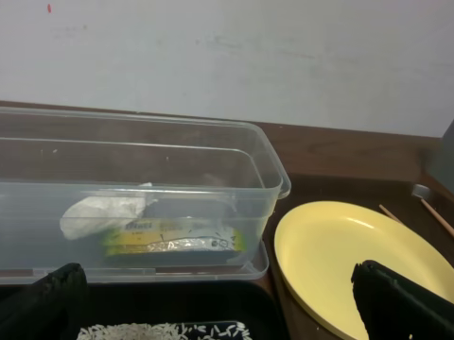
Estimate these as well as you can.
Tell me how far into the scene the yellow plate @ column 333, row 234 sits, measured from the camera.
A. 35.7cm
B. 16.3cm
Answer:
A.
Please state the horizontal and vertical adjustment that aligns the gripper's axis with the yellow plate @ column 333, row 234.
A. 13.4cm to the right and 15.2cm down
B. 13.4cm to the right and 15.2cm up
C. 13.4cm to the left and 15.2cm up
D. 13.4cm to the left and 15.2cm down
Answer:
A.
